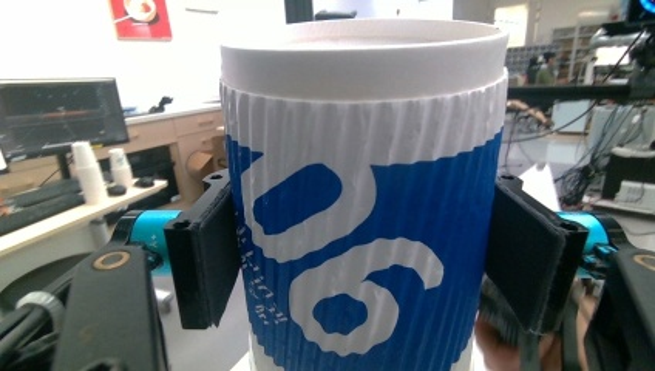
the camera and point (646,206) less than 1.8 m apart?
no
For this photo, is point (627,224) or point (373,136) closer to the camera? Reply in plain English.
For point (627,224) versus point (373,136), closer to the camera is point (373,136).
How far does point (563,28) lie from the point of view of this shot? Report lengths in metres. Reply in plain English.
The estimated depth of point (563,28) from the camera is 3.42 m.
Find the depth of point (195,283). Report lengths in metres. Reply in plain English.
In this image, the depth of point (195,283) is roughly 0.07 m.
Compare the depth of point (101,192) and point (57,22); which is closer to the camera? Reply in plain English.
Measured from the camera, the closer of point (101,192) and point (57,22) is point (101,192).
